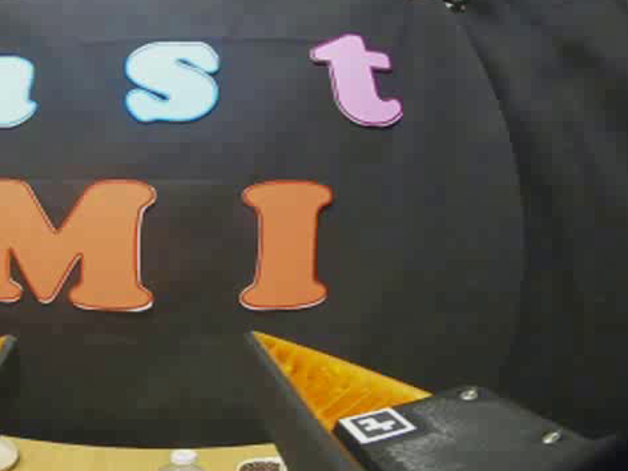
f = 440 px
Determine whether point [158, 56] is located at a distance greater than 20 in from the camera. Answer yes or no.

yes

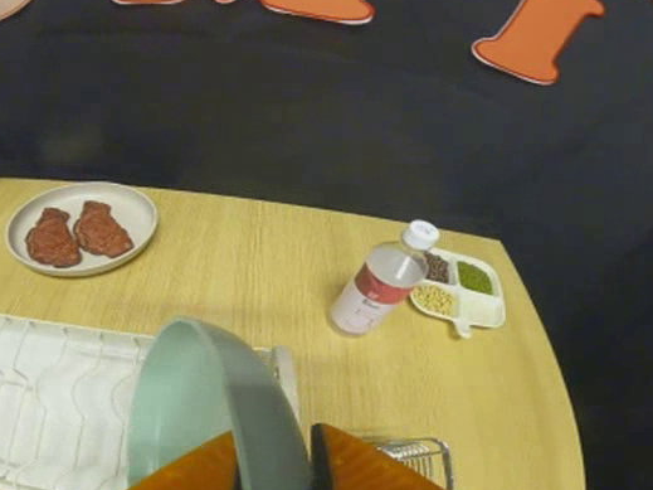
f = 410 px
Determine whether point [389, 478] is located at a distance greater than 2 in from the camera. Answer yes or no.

yes

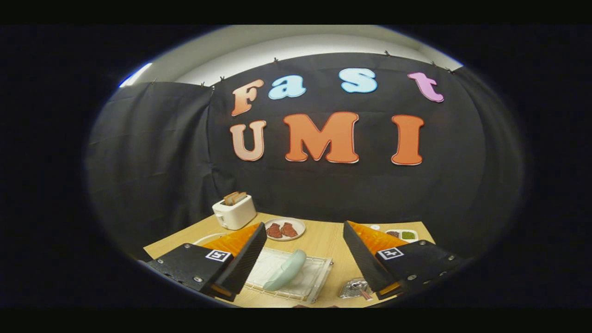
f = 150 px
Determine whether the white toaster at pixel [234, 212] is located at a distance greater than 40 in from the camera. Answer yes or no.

no

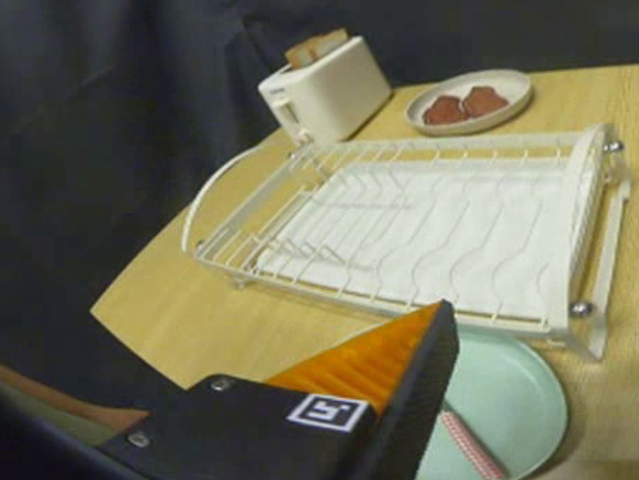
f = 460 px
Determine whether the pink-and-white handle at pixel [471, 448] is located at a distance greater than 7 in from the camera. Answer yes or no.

yes

